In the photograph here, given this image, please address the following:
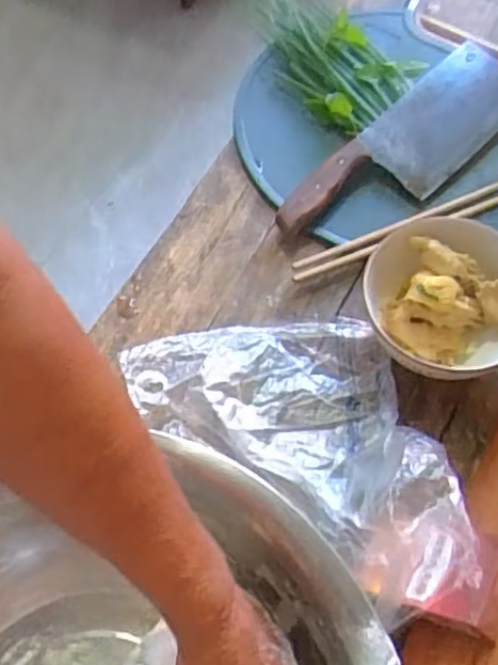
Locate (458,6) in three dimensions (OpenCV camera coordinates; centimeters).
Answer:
(24.6, -38.3, 81.3)

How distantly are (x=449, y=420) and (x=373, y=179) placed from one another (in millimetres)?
236

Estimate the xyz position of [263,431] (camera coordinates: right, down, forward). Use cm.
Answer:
(1.2, 7.9, 56.7)

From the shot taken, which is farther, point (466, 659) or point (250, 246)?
point (250, 246)

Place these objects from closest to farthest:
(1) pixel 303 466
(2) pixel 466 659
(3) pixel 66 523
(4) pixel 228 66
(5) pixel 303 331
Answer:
(3) pixel 66 523 → (2) pixel 466 659 → (1) pixel 303 466 → (5) pixel 303 331 → (4) pixel 228 66

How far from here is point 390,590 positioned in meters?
0.46

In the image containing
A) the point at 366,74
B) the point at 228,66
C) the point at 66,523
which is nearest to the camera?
the point at 66,523

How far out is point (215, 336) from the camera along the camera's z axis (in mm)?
610

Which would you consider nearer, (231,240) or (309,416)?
(309,416)

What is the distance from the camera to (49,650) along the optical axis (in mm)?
511

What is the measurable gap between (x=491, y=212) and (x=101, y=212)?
0.92 m

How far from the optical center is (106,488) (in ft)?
1.07

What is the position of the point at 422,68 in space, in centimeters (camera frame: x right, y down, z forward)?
(18.1, -27.5, 72.2)

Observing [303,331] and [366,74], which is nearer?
[303,331]

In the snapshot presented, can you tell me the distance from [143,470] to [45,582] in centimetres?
24.3

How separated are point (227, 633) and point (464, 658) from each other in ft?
0.54

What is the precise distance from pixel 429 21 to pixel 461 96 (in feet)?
0.46

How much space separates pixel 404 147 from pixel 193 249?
0.23 m

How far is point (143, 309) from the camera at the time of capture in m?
0.64

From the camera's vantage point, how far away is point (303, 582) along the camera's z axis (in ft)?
1.41

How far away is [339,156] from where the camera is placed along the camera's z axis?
26.28 inches

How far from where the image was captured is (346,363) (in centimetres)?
60.4

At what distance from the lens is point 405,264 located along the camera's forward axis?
0.59 meters
